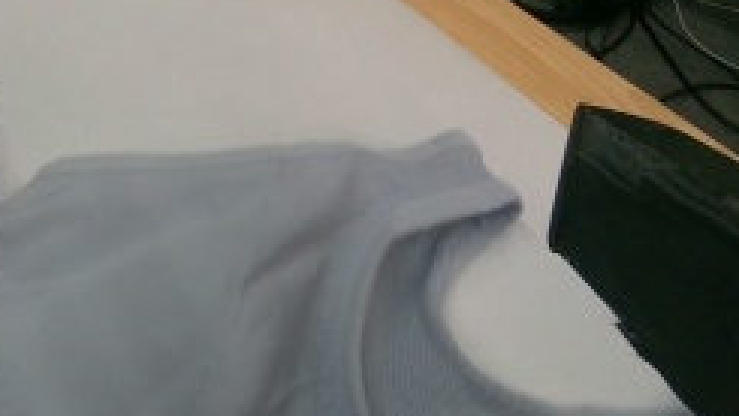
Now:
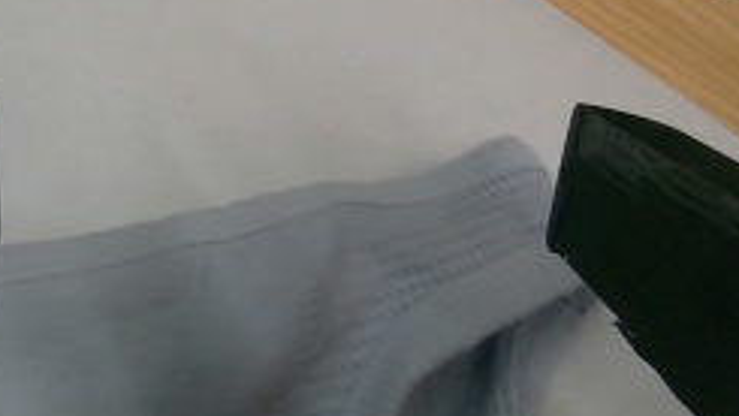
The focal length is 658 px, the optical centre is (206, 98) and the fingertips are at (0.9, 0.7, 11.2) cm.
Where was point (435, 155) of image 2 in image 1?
[396, 144]
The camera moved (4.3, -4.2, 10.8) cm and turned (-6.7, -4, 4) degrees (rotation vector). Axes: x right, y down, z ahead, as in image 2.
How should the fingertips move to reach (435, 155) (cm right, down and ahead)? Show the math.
Same point in image 1: (396, 144)
Lens distortion: small
Without the rotation = (396, 144) rotated by (6.7, 4, -4) degrees = (447, 52)
Parallax in y = 52 − 155 = -103 px
Pixels from centre = 52 − 98 = -46 px
Depth = (focal length × move down − pixels from centre × move ahead) ÷ parallax = (658 × (-4.2) − (-46) × 10.8) ÷ (-103) = (-2763.6 − (-496.8)) ÷ (-103) = -2266.8 ÷ (-103) = 22.0 cm
Right of the camera = (x − centre x) × depth ÷ focal length = (435 − 206) × 22.0 ÷ 658 = 7.7 cm
Down from the camera = (y − centre y) × depth ÷ focal length = (155 − 98) × 22.0 ÷ 658 = 1.9 cm
From the fingertips = (right, down, depth) − fingertips = (7.7, 1.9, 22.0) − (0.9, 0.7, 11.2) = (6.8, 1.2, 10.8) cm
Is that point where the fingertips would close? no
